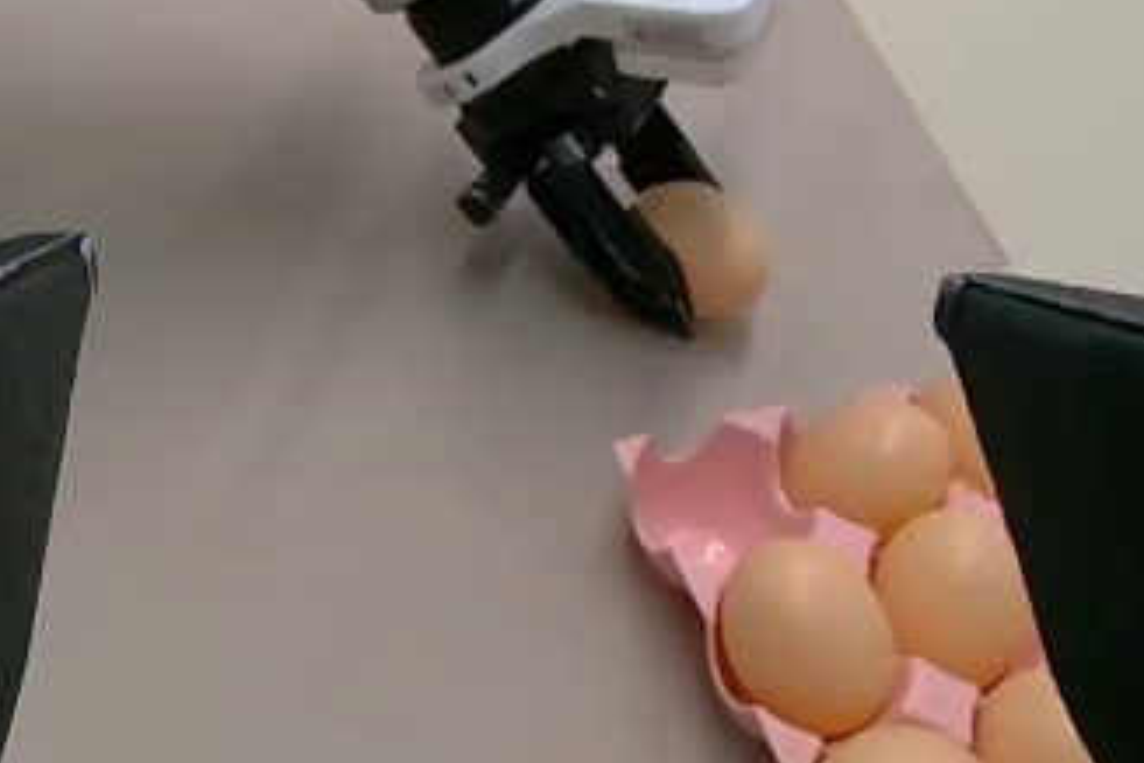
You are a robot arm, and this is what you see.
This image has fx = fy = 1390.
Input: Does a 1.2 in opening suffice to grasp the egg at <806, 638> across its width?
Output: no
